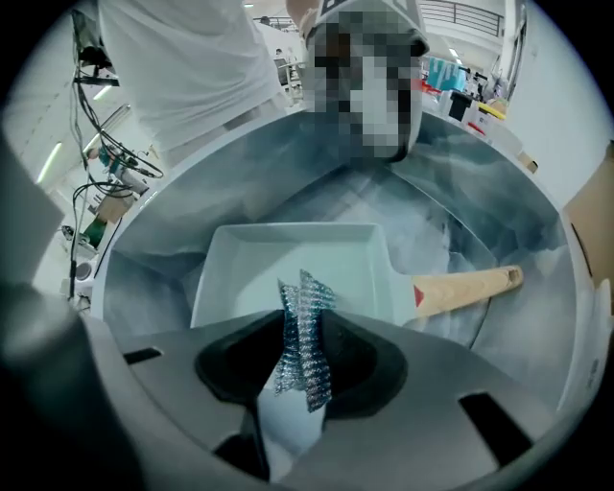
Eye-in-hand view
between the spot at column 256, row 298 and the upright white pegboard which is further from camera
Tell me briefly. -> I can't find the upright white pegboard in this picture.
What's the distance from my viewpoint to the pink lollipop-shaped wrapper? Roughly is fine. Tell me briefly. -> I'd need a view that shows the pink lollipop-shaped wrapper, and this one doesn't.
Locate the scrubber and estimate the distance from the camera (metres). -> column 305, row 336, 0.09 meters
